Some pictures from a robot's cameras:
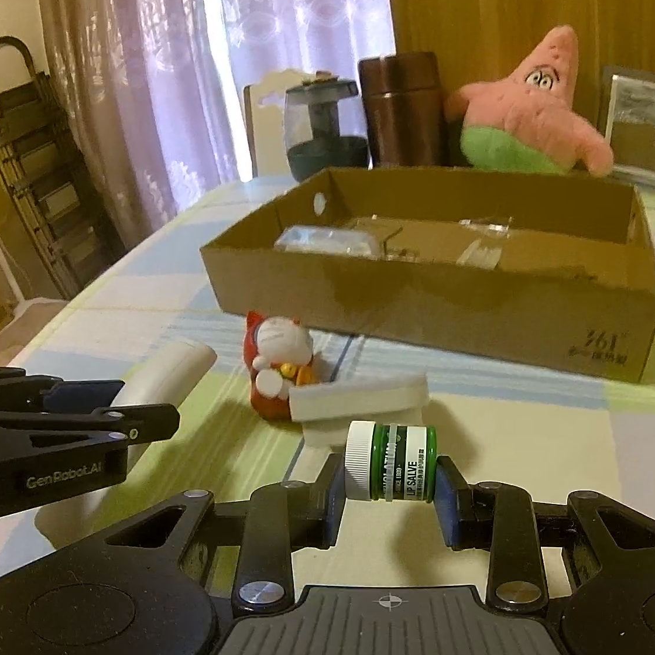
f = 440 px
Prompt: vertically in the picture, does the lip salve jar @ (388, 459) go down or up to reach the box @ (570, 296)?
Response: up

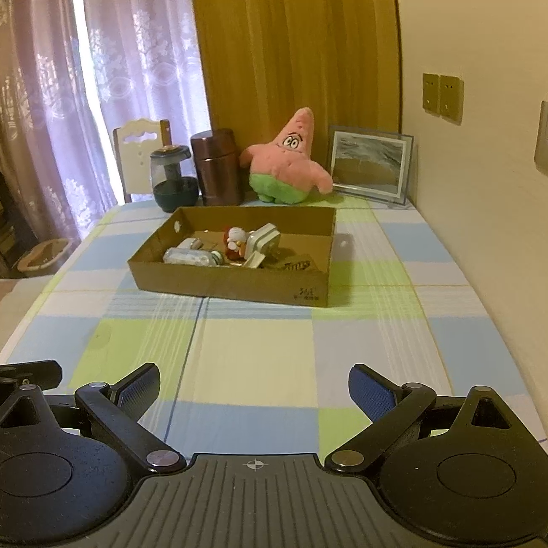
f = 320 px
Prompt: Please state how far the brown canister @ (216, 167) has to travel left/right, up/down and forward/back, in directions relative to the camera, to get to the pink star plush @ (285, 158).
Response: 160 millimeters to the right / 5 millimeters up / 39 millimeters back

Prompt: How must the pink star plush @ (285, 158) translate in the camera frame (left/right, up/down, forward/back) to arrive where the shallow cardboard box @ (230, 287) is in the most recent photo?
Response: 106 millimeters to the left / 294 millimeters down / 188 millimeters back

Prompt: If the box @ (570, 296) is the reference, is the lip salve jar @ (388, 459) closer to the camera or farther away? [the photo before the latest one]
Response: closer

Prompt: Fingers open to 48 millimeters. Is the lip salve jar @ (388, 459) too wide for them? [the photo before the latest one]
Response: no

